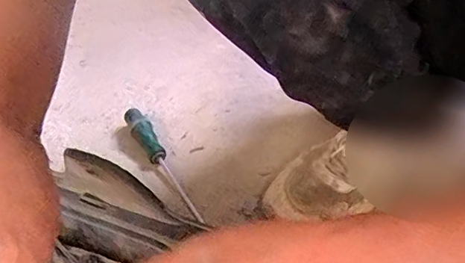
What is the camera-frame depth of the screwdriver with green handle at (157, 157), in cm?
57.8
